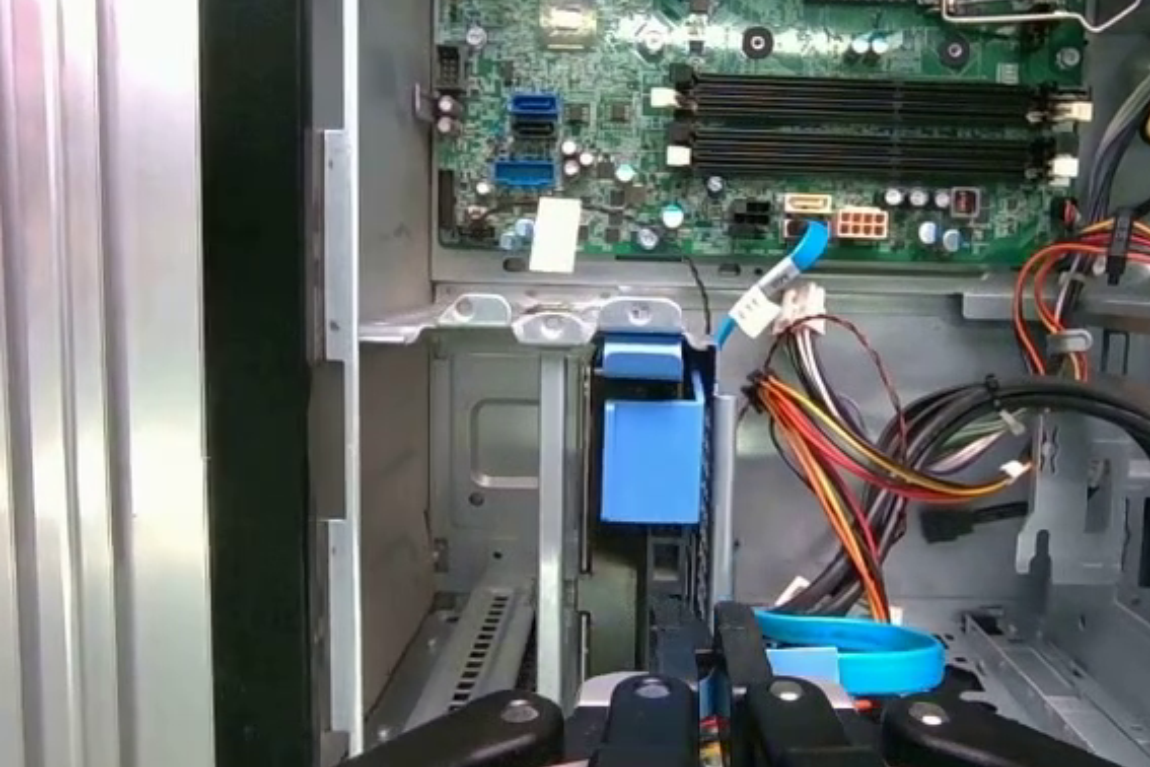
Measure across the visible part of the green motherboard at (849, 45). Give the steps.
Real size ≈ 24.4 cm
Opposite edges: (436, 38), (1083, 49)
Apparent size = √((1083 − 436)² + (49 − 38)²) = 647 px
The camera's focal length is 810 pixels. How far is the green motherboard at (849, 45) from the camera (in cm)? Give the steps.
Depth = focal length × real size ÷ apparent size = 810 × 24.4 ÷ 647 = 30.5 cm
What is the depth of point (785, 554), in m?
0.33
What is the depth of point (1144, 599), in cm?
32.6
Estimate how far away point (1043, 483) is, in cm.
27.3
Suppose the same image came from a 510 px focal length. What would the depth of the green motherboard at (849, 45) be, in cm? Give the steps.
Depth = focal length × real size ÷ apparent size = 510 × 24.4 ÷ 647 = 19.2 cm
